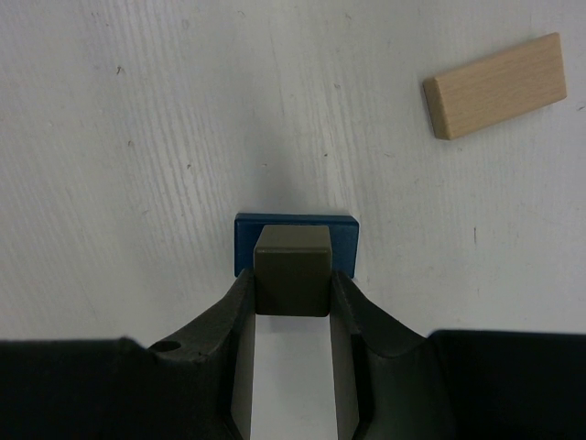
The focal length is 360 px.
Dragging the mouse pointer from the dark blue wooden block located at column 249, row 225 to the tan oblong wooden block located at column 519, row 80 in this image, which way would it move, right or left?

right

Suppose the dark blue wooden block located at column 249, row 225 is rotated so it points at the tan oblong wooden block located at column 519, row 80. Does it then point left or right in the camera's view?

right

